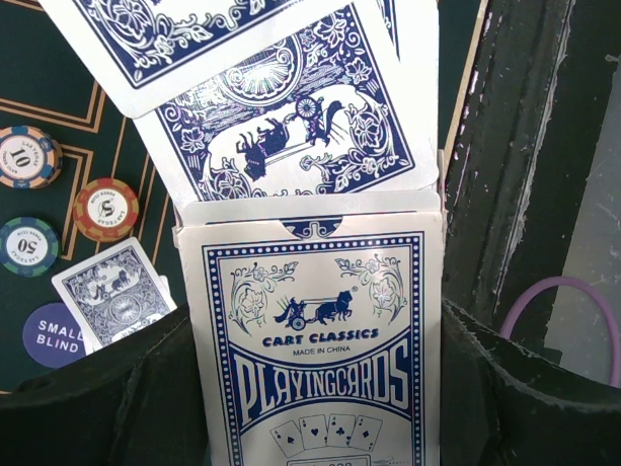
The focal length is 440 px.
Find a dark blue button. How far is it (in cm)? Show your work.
Position in the image: (53, 334)
Edge pixels: (25, 349), (76, 324)
Apparent size = sqrt((76 - 25)**2 + (349 - 324)**2) = 57 px
Physical size ~ 3.9 cm
Distance from the camera = focal length * physical size / apparent size = 440 * 3.9 / 57 = 30.1 cm
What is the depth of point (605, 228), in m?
0.349
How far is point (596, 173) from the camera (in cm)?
34.5
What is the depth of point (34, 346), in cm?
30.3
